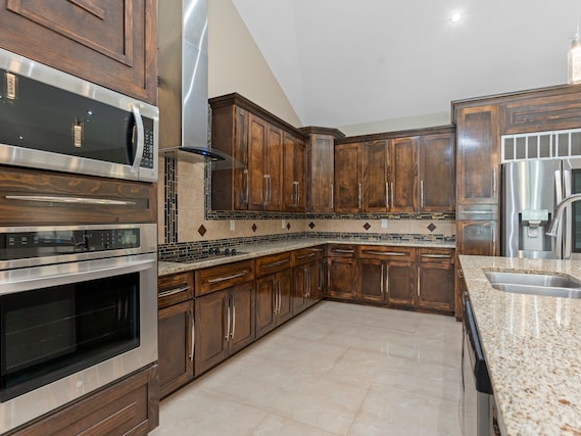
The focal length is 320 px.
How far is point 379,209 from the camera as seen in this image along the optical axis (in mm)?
4602

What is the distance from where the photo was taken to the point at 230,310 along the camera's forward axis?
2742 millimetres

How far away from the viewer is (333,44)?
14.2 feet

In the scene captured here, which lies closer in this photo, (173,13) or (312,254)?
(173,13)

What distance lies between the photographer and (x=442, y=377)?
8.18ft

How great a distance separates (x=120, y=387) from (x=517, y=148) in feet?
13.6

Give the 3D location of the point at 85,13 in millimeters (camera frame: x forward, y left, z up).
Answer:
(1352, 856, 853)

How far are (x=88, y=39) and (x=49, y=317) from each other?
115cm

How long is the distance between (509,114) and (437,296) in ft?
7.52

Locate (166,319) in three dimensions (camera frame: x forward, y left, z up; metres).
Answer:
(2.16, 0.83, -0.68)

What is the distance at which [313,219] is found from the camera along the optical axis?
17.9 feet

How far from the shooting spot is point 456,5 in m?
3.55

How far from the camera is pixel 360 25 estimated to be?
401 centimetres

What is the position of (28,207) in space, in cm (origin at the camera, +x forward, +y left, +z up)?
(119, 96, 4)

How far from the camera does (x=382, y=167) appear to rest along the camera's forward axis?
15.1ft

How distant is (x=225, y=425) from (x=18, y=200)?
1.67 meters

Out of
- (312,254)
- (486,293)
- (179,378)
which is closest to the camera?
(486,293)

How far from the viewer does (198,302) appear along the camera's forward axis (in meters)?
2.42

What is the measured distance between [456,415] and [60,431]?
2155 millimetres

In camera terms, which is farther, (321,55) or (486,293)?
(321,55)

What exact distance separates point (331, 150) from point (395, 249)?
1769 millimetres

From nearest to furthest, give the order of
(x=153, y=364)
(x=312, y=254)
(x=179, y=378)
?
(x=153, y=364) → (x=179, y=378) → (x=312, y=254)

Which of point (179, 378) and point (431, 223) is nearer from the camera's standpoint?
point (179, 378)
